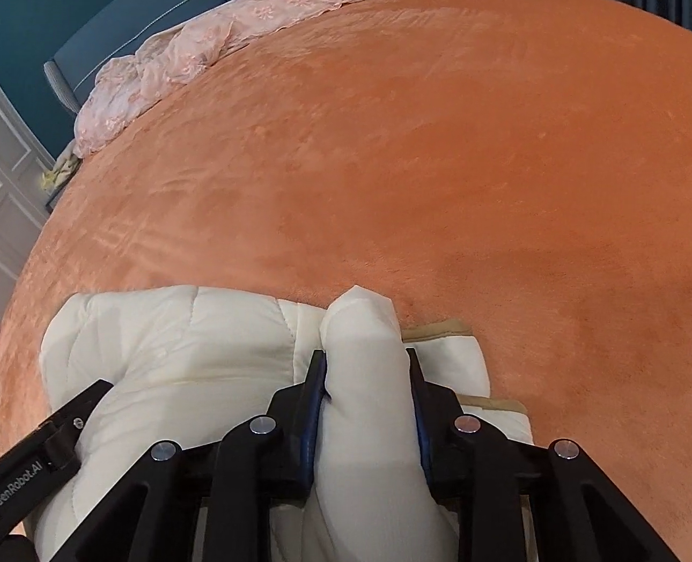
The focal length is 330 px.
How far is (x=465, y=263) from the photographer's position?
0.147 meters

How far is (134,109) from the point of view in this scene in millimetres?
917

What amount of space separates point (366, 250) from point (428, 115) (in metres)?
0.139

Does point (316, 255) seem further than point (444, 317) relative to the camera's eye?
Yes

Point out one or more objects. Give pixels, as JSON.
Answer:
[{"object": "jacket", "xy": [174, 344]}]

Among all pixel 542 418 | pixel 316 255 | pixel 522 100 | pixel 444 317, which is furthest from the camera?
pixel 522 100

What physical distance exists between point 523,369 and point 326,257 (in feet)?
0.376

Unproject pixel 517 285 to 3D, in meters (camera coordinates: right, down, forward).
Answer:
(0.074, 0.002, 0.131)

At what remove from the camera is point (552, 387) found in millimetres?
103

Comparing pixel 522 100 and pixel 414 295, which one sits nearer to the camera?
pixel 414 295

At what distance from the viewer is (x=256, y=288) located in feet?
0.614

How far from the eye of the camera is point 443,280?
0.482 feet

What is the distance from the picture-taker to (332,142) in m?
0.253

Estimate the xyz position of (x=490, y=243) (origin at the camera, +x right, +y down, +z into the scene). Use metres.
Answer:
(0.069, -0.018, 0.148)

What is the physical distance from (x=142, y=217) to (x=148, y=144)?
1.098ft

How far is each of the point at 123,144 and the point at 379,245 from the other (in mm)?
919

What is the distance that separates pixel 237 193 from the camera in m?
0.260

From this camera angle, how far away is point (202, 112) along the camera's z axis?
0.493 metres
